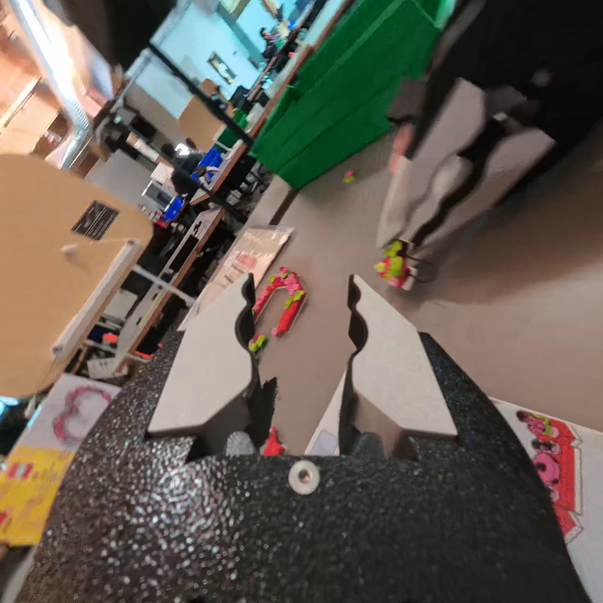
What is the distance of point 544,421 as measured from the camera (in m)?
0.115

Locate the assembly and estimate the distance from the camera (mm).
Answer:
(394, 267), 182 mm

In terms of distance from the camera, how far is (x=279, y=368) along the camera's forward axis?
26.4 centimetres

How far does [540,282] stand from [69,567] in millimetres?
206

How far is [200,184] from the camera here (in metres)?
1.456

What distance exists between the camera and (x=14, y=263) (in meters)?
0.366

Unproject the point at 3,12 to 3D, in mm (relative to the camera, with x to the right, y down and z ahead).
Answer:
(-3180, -3086, 2698)

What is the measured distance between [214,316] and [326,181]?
1.226 feet

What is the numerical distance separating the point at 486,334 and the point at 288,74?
6.878 feet

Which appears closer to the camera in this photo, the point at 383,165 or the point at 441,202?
the point at 441,202

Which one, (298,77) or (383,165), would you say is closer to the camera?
(383,165)

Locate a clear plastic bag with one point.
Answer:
[258,251]

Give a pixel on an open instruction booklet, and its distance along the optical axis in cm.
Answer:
(554, 463), 10.7 cm

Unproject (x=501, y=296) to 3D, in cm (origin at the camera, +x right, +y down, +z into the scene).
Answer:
(12.0, -0.3, 15.2)

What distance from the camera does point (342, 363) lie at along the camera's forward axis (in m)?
0.211

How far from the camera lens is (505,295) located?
151 mm

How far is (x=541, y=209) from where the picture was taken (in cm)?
16.0

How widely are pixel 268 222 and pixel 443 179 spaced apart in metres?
0.373

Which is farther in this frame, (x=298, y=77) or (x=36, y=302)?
(x=298, y=77)

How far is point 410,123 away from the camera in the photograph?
0.522 feet
